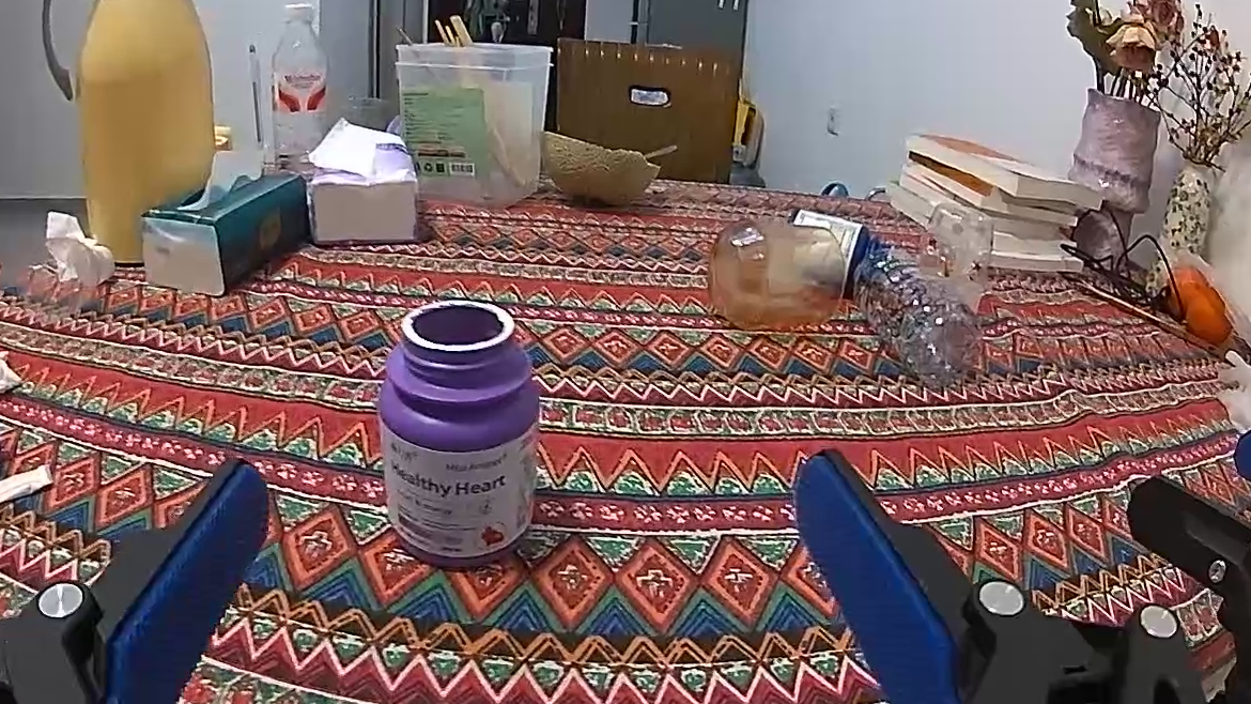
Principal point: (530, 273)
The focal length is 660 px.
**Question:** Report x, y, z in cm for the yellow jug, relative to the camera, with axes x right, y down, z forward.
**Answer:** -32.7, -16.7, 47.7

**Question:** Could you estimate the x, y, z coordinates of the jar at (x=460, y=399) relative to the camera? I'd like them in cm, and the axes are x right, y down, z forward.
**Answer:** -2.3, 4.2, 22.3

